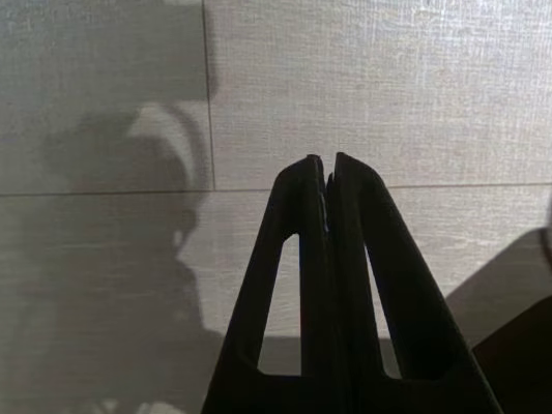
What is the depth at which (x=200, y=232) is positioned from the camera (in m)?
0.475

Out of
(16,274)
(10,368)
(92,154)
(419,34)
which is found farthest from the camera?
(10,368)

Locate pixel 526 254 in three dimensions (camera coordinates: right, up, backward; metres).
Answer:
(0.178, -0.033, -0.481)

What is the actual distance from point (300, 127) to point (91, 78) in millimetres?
140

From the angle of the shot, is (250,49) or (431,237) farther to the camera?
(431,237)

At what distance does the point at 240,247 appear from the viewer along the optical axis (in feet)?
1.576

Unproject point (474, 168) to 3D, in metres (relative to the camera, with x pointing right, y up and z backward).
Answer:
(0.135, 0.027, -0.457)

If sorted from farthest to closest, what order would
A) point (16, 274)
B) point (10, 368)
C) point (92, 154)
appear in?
point (10, 368) → point (16, 274) → point (92, 154)

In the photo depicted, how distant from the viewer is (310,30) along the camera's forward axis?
1.393 feet

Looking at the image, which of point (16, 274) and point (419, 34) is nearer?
point (419, 34)

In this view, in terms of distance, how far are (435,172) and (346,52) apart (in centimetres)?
10.2

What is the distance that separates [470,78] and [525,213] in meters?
0.105

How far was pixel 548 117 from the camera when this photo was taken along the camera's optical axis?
444 mm

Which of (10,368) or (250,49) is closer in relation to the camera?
(250,49)

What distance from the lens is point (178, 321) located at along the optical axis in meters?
0.503

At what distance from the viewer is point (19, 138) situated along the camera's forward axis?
45.2cm

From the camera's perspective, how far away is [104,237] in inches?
18.83

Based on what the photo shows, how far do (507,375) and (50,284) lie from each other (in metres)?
0.350

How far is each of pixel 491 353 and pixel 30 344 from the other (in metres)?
0.349

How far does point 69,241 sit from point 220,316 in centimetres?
12.1

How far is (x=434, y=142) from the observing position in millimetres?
451

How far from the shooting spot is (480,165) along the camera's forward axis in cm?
45.6

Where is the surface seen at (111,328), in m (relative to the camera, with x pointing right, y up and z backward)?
(-0.123, -0.091, -0.507)
